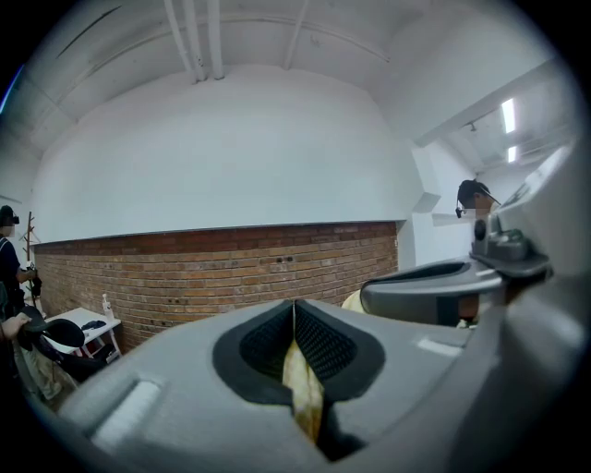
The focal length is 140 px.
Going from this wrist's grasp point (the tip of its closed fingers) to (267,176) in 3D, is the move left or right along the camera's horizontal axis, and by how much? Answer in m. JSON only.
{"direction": "left", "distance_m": 0.170}

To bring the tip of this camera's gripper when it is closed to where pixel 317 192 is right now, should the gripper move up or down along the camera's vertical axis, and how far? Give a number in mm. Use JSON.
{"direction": "up", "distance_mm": 314}

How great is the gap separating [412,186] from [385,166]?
28.8 cm

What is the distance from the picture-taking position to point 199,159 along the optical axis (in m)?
0.688

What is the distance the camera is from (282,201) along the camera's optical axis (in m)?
0.794

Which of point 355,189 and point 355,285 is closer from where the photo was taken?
point 355,189

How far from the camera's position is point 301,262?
93.4 cm

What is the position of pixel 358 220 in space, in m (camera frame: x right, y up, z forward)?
(0.444, 0.095, 0.917)

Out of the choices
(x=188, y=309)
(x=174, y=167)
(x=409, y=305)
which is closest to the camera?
(x=409, y=305)

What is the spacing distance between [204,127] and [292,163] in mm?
657

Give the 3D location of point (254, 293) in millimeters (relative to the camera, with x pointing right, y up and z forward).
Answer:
(-263, -386, 847)

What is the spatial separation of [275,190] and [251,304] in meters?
0.735

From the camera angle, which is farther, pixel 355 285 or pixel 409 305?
pixel 355 285

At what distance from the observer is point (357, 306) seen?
0.113 metres

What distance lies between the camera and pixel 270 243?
2.920 ft

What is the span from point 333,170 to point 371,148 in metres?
0.521

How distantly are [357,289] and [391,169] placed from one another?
1.099 m

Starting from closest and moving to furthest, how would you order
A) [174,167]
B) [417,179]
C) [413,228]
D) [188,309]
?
[174,167], [188,309], [417,179], [413,228]

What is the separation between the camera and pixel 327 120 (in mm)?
923

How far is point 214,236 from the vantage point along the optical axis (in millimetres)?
807

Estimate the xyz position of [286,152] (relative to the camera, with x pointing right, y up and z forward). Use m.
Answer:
(-0.052, 0.520, 0.819)

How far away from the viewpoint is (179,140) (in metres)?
0.653

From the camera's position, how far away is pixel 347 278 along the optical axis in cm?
101.2

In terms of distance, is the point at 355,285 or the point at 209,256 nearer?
the point at 209,256

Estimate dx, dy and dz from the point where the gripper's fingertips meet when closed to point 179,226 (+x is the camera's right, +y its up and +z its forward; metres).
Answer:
(-0.650, 0.093, 0.538)

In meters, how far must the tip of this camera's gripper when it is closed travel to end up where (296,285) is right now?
0.858

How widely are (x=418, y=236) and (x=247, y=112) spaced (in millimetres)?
1706
